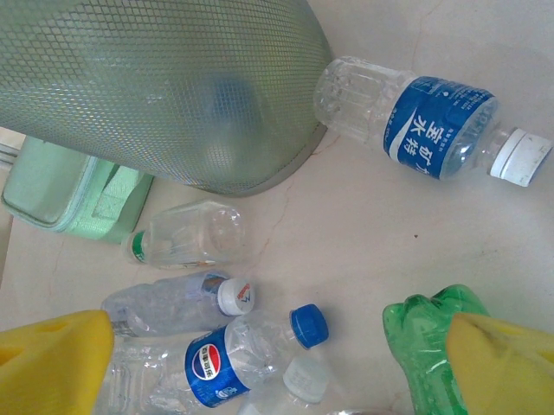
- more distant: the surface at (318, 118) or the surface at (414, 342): The surface at (318, 118)
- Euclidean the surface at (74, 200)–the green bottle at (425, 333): 37 cm
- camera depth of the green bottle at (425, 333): 19 cm
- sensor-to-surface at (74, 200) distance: 37 cm
